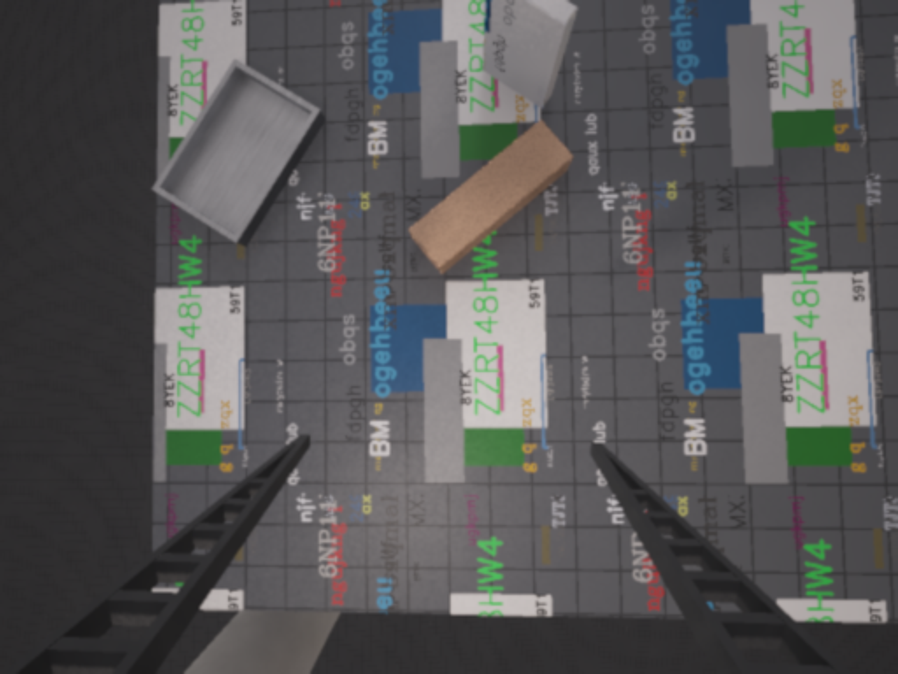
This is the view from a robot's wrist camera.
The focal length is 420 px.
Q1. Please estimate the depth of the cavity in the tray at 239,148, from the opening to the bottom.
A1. 0.008 metres

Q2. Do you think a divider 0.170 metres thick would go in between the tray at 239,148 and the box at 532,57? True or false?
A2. false

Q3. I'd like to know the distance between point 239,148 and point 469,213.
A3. 0.166 metres

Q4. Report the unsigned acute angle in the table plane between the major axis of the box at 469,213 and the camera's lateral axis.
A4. 39 degrees

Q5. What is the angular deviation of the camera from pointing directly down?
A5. 4 degrees

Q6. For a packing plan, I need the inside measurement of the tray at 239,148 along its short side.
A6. 0.062 metres

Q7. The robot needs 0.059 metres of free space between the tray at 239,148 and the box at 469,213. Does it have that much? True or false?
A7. true

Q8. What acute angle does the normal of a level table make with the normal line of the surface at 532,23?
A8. 90 degrees

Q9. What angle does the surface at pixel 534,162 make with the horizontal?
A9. 0 degrees

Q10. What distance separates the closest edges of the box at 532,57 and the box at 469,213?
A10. 0.019 metres

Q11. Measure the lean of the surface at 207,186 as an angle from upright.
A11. 90 degrees

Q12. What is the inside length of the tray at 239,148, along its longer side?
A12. 0.095 metres

